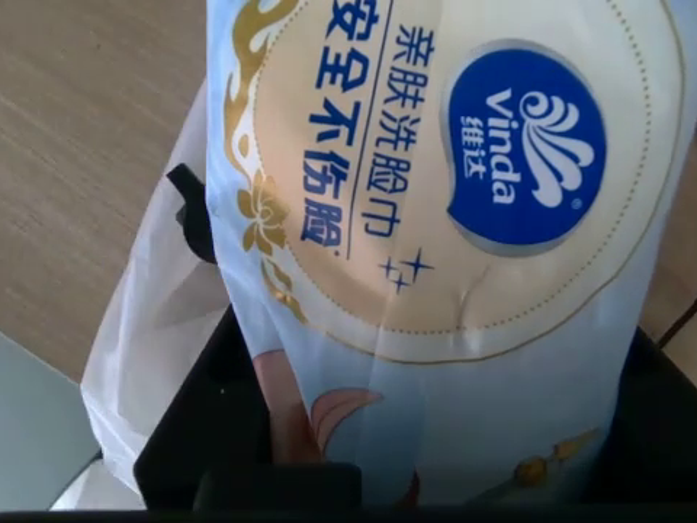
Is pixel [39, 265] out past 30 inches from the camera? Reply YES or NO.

NO

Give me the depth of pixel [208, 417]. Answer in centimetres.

7.8 centimetres

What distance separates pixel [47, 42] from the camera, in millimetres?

333 millimetres

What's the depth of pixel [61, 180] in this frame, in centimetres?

32.8 centimetres

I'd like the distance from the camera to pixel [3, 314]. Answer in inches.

12.6 inches

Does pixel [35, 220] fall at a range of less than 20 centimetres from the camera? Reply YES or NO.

NO

